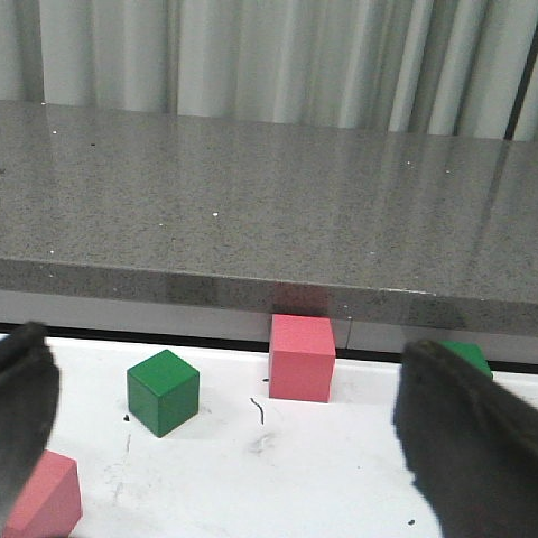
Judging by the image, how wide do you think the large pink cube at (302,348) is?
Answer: Around 0.06 m, I'd say.
